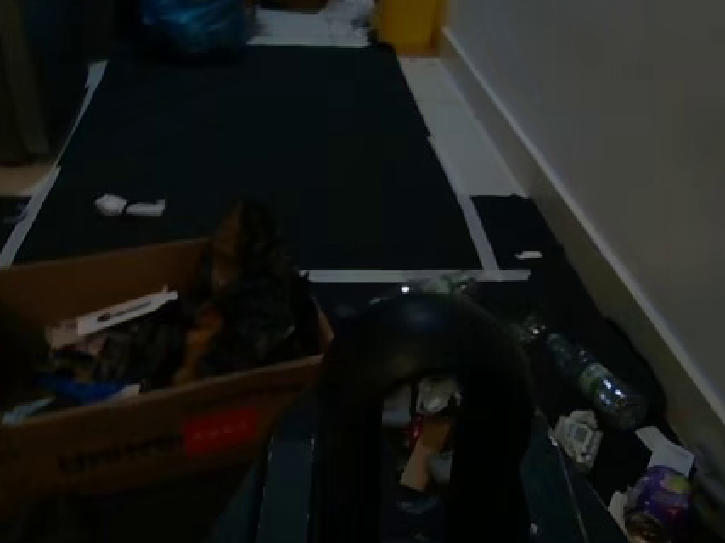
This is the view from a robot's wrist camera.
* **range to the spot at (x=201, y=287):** 99.8 centimeters
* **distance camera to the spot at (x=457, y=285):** 122.6 centimeters
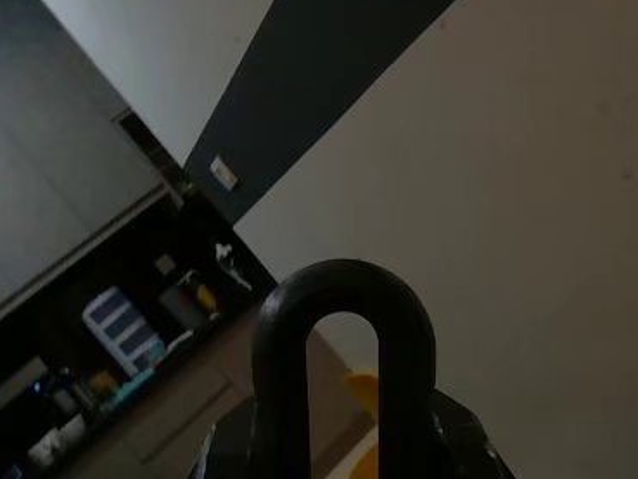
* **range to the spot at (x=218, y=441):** 8.5 centimeters
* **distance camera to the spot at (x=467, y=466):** 8.2 centimeters
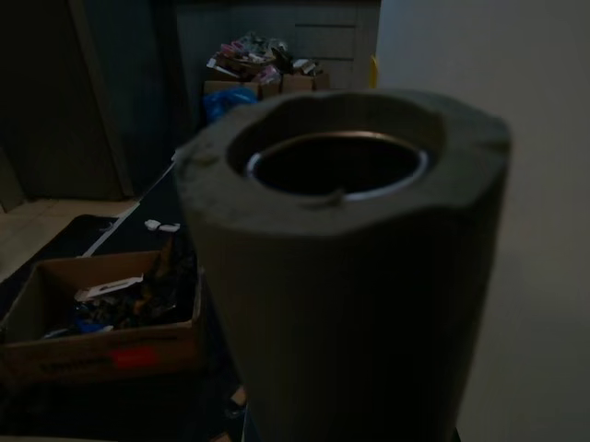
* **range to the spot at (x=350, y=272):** 6.1 centimeters
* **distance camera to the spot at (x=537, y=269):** 47.4 centimeters
